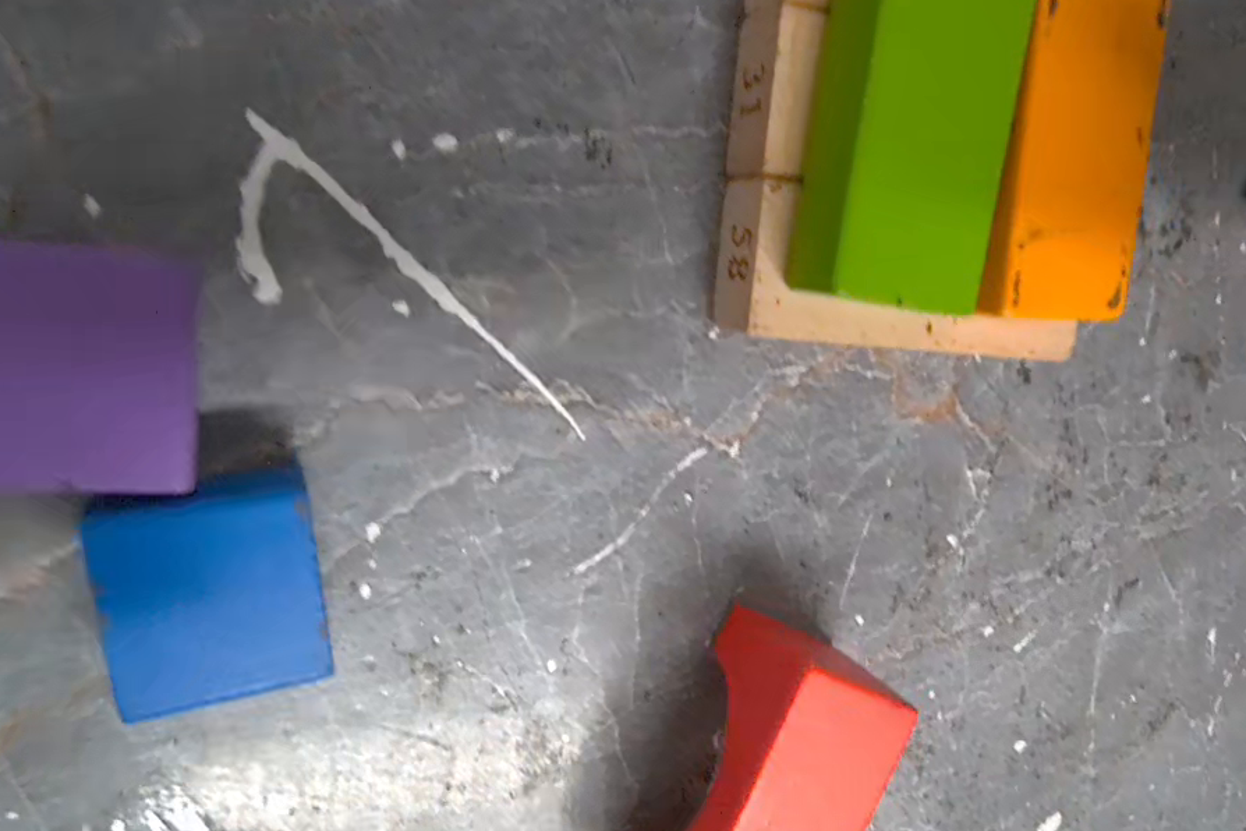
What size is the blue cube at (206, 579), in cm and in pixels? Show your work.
Real span: about 2.9 cm
Edges: (189, 494), (231, 699)
Span in the image = sqrt((231 - 189)^2 + (699 - 494)^2) = 209 px
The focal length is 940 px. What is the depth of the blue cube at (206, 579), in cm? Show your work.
Distance from the camera = focal length * real span / span in the image = 940 * 2.9 / 209 = 13.0 cm
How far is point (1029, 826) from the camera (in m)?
0.238
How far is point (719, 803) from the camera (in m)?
0.169
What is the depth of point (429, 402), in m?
0.156
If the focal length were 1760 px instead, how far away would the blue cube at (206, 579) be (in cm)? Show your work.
Distance from the camera = focal length * real span / span in the image = 1760 * 2.9 / 209 = 24.4 cm
